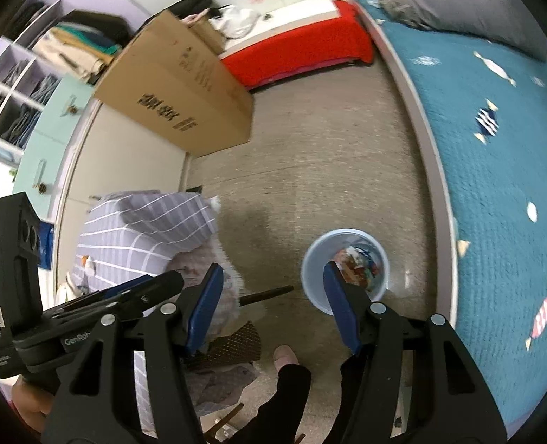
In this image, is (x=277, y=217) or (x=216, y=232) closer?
(x=216, y=232)

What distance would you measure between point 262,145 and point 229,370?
1061 mm

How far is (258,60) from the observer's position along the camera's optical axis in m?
0.931

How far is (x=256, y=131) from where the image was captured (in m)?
1.162

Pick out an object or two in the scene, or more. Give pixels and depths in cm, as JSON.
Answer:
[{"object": "dark stick", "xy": [267, 295], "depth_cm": 67.7}]

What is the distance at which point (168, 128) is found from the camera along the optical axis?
1.002m

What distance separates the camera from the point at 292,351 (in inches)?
32.09

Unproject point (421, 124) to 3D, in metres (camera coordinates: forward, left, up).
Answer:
(0.433, -0.396, 0.253)

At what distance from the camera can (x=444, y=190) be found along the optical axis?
14.07 inches

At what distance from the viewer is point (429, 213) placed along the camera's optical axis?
682 millimetres

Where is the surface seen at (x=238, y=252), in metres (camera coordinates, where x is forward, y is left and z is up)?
(1.038, 0.168, -0.150)

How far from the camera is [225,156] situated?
1233mm

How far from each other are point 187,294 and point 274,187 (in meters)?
0.958

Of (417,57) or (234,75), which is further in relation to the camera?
(234,75)

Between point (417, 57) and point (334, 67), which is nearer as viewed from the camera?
point (417, 57)

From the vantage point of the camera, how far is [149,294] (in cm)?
11.7

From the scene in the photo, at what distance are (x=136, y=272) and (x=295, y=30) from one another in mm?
1159

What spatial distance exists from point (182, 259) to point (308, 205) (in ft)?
2.137
